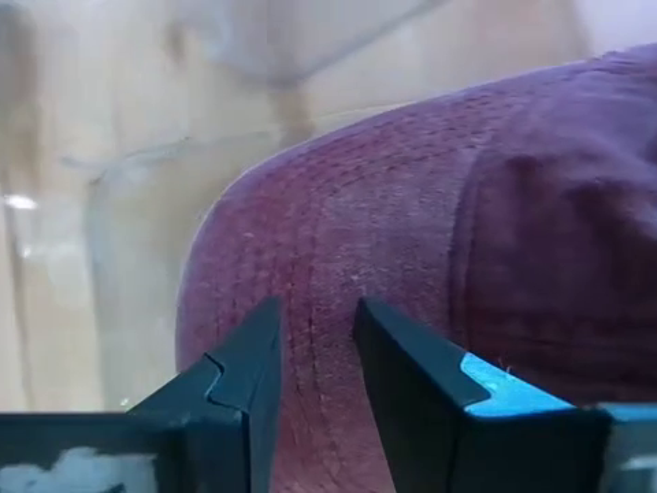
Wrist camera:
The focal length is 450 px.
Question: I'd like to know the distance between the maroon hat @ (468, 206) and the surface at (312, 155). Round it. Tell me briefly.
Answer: It comes to 5 centimetres.

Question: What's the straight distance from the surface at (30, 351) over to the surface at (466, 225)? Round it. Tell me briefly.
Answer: Around 17 centimetres, point to point.

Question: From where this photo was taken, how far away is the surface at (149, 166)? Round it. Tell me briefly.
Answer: I'd estimate 17 centimetres.

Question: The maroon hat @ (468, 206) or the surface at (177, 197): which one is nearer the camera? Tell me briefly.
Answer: The maroon hat @ (468, 206), by the look of it.

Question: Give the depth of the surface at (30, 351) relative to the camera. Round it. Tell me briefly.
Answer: Depth: 16 centimetres.

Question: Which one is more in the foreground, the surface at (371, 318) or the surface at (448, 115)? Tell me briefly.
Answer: It's the surface at (371, 318).

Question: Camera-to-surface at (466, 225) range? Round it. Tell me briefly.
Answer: The camera is 12 centimetres from the surface at (466, 225).

